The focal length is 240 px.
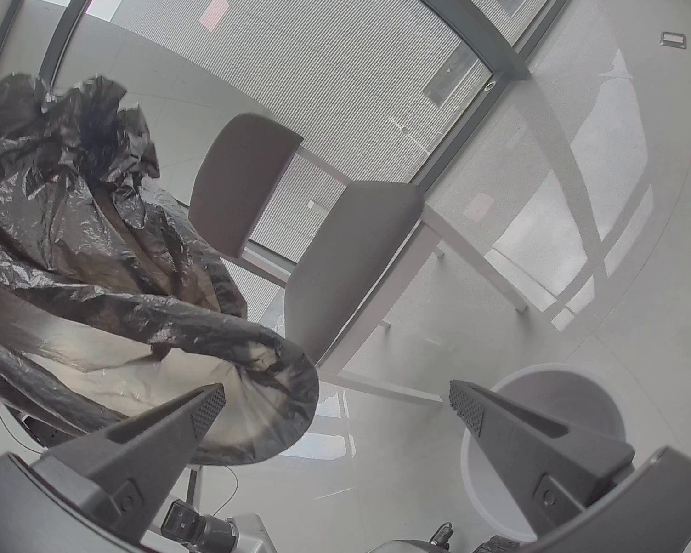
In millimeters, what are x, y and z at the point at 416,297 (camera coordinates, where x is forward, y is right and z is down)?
(853, 261, 78)

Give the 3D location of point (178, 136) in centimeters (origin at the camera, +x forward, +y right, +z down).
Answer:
(81.9, -75.0, -62.8)

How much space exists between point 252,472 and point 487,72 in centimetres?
266.6

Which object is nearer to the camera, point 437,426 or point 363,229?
point 363,229

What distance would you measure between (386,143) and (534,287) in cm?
85.3

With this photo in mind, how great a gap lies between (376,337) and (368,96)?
1025 mm

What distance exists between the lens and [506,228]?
0.64 metres

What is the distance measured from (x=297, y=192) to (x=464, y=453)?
1.09 meters

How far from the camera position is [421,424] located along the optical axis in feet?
1.95

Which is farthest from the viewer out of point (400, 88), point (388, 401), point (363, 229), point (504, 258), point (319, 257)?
point (400, 88)

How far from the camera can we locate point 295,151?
56.4 cm

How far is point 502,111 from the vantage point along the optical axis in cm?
81.0

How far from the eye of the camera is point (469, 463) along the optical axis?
0.866 feet

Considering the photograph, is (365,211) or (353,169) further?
(353,169)

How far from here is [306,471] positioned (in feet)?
2.84

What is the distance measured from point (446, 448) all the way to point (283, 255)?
1075 mm

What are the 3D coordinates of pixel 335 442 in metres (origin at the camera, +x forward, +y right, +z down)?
(0.831, -0.035, 0.658)

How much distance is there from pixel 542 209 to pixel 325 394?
43.26 inches

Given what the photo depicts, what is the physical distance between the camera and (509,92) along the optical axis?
0.80m

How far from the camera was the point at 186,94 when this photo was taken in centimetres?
73.2

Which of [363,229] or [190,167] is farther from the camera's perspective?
[190,167]

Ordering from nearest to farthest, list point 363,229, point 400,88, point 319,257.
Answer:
point 363,229, point 319,257, point 400,88

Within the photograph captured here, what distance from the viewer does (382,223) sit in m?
0.35
